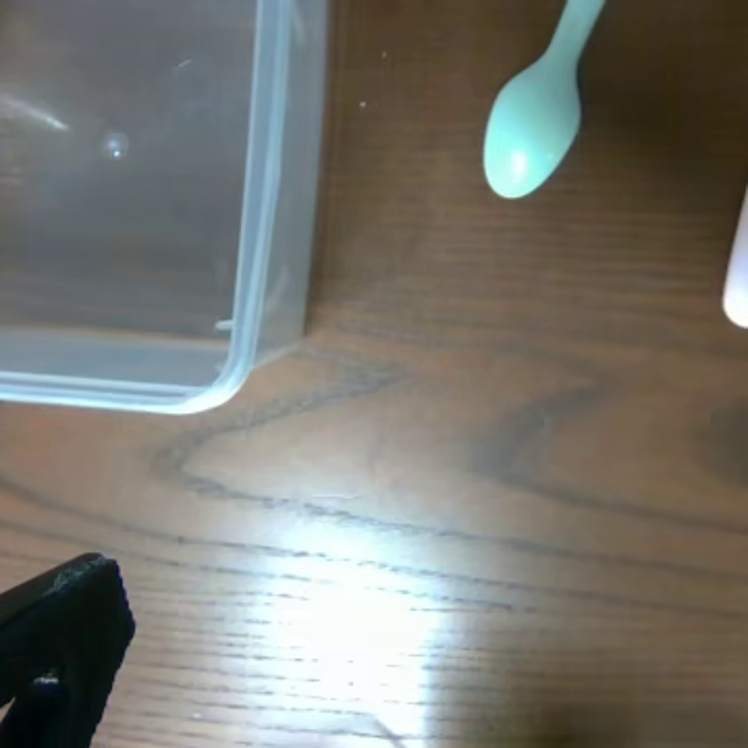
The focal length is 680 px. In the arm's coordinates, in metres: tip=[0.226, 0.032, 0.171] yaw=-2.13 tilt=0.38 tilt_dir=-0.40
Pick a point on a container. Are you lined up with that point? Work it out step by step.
Container: pixel (44, 252)
Going straight down, the gripper lands at: (469, 431)
Offset right in the image ≈ -0.181 m
Offset up in the image ≈ 0.074 m
Image right, in the arm's axes = (cos(yaw), sin(yaw)) = (cos(-2.13), sin(-2.13)) = (-0.531, -0.848)
Image up, in the arm's axes = (-sin(yaw), cos(yaw)) = (0.848, -0.531)
Move = offset right * image right + offset up * image up = -0.181 * (-0.531, -0.848) + 0.074 * (0.848, -0.531) = (0.159, 0.114) m
New position = tip + move = (0.226, 0.032) + (0.159, 0.114) = (0.385, 0.146) m
Distance to move = sqrt(0.159^2 + 0.114^2) = 0.196 m
Lined up (within 0.02 m)? 0.196 >= 0.02, so no
